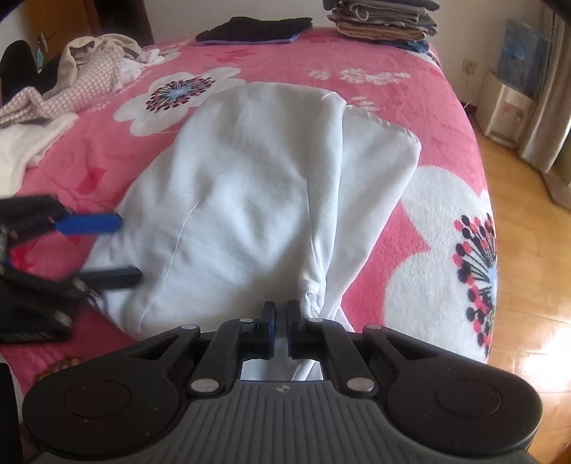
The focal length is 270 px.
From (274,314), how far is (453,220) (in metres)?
0.168

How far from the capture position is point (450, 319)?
0.152 metres

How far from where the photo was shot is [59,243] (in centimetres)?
21.5

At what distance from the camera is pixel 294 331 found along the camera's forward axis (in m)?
0.099

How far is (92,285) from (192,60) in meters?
0.593

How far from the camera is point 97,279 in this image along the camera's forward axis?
0.464ft

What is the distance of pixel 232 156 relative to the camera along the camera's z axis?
21.0cm

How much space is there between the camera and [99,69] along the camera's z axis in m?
0.387

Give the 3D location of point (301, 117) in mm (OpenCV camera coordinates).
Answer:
(15, -116, 221)

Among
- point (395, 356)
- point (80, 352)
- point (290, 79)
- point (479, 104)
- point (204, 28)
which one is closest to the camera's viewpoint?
point (395, 356)

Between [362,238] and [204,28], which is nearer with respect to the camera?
[362,238]

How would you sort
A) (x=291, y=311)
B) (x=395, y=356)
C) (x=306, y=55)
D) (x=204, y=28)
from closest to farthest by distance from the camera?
(x=395, y=356), (x=291, y=311), (x=306, y=55), (x=204, y=28)

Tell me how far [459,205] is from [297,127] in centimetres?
15.9

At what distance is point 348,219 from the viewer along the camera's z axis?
0.583ft

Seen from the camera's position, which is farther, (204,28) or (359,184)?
(204,28)

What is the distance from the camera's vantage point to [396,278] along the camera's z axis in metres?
0.166

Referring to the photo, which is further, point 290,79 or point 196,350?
point 290,79

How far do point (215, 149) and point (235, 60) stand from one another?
0.394m

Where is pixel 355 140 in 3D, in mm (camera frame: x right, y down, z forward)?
(60, -91, 211)

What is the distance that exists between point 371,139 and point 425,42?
0.563 meters

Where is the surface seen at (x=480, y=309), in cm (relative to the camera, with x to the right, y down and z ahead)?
(14.7, 4.7, 15.8)

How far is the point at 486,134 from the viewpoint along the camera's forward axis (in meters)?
1.028

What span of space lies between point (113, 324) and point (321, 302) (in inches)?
6.15
